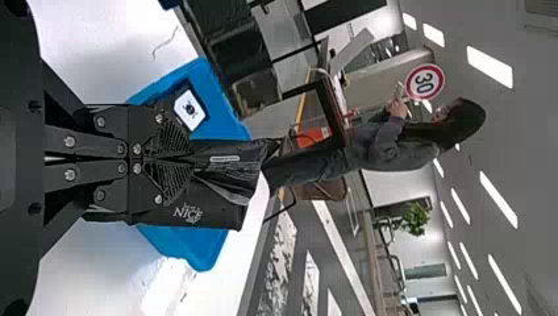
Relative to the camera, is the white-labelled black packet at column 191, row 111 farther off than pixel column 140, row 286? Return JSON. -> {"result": true}
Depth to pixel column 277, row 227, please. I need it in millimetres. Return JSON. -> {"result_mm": 2685}
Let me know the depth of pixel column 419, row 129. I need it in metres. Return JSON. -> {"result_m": 1.49}
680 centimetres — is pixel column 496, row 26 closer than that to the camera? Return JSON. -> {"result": true}
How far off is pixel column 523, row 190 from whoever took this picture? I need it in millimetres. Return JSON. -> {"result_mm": 3886}
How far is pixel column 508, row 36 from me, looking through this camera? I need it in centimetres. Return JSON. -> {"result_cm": 330}
